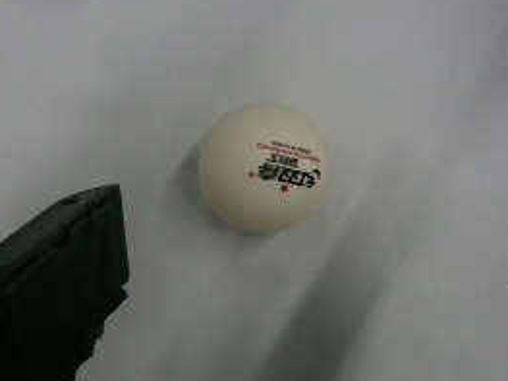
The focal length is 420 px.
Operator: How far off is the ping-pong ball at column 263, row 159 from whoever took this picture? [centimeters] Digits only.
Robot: 11.2
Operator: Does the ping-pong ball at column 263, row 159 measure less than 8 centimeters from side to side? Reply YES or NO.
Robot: YES.
